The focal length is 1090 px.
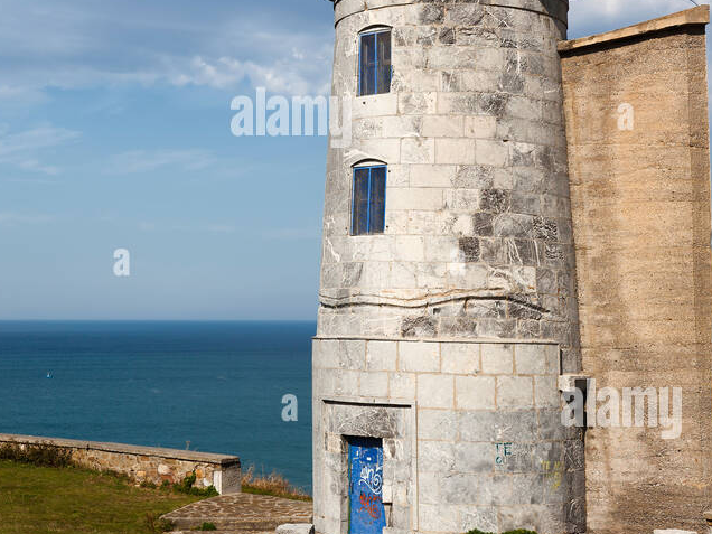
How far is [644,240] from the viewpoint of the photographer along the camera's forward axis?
19607 millimetres

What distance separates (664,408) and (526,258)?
3.41m

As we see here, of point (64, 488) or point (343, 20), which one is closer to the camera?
point (343, 20)

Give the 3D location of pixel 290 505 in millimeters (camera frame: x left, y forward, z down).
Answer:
(1451, 24314, 5190)

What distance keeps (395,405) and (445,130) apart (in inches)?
195

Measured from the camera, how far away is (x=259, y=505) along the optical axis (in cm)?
2418

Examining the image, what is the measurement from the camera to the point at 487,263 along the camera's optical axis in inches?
764

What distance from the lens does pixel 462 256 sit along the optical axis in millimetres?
19363

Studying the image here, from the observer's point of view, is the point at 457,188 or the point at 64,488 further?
the point at 64,488

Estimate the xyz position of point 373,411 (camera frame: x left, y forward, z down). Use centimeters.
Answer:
(-30, 1962, 254)

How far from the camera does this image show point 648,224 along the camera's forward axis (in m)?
19.5

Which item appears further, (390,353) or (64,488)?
(64,488)

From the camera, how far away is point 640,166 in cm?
1963

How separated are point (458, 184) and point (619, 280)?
338 centimetres

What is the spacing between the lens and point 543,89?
20.3 meters

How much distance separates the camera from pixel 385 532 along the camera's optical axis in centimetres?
1955

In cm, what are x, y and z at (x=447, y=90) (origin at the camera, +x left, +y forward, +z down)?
(-165, 1958, -320)

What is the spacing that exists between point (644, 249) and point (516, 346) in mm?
2876

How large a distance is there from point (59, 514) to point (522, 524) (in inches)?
364

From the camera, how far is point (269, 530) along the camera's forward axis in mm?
21538

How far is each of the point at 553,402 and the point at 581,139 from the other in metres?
4.90
